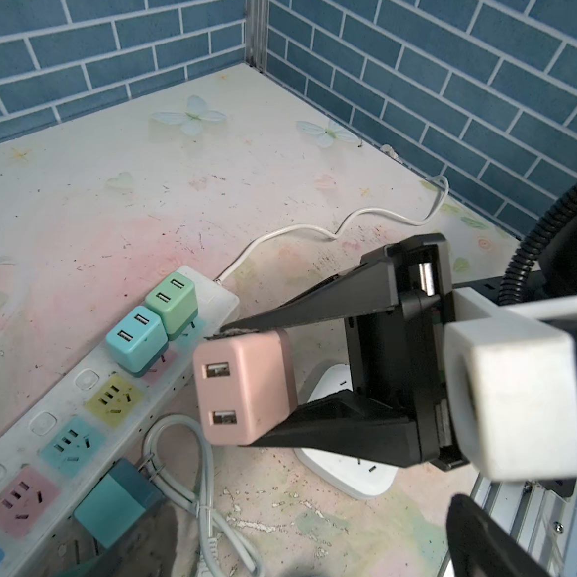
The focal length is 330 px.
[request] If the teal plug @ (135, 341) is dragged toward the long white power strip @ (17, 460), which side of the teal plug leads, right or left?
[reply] left
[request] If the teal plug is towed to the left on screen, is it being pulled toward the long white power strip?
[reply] yes
